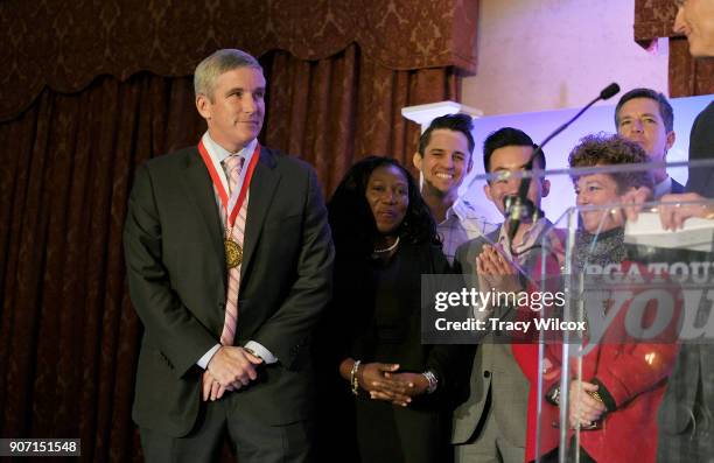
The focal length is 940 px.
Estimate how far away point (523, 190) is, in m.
1.670
